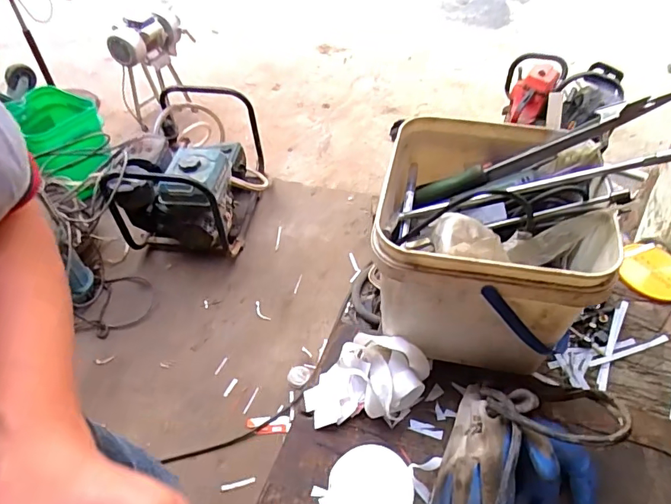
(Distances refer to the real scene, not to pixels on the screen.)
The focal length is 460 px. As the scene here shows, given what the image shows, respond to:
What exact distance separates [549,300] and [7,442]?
1.206 feet

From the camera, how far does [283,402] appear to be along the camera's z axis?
4.317 ft

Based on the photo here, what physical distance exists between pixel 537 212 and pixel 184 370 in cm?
120.7

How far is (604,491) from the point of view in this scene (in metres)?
0.425

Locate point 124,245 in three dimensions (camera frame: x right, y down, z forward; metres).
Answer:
(-0.684, -0.022, 1.525)

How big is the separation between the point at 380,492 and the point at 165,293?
1239 mm

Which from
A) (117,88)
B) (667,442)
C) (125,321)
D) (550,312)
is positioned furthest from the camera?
(117,88)

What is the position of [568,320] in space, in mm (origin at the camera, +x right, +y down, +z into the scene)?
(216, 63, 416)

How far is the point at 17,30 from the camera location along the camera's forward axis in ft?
4.855

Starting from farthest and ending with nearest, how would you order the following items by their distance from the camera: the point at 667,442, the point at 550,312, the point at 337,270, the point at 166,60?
the point at 166,60 → the point at 337,270 → the point at 667,442 → the point at 550,312

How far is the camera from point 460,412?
467mm

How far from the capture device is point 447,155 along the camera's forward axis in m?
0.515

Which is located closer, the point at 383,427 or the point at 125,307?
the point at 383,427

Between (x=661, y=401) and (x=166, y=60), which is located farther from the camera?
(x=166, y=60)

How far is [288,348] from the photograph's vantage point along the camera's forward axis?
4.723 feet

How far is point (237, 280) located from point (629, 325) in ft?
4.107

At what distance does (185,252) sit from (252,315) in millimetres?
340

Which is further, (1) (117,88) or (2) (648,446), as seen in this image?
(1) (117,88)

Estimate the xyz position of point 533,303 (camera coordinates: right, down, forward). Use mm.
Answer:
(172, 45, 394)

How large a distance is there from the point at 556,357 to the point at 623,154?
181.5 centimetres

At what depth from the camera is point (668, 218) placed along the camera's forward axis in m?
1.027

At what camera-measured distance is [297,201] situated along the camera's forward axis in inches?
72.75

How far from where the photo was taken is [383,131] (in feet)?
8.590
